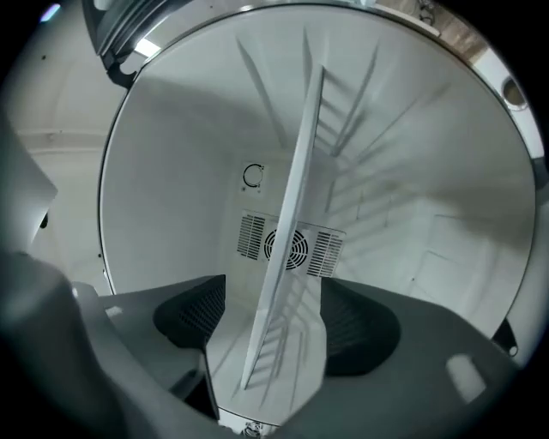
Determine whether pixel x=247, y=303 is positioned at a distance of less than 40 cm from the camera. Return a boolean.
True
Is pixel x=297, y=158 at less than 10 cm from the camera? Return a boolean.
True
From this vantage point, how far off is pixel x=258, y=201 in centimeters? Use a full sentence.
Relative to the camera, pixel x=258, y=201 sits at a depth of 23.9 cm.
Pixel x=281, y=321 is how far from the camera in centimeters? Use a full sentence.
Looking through the camera, pixel x=281, y=321 is about 24.1 cm away.
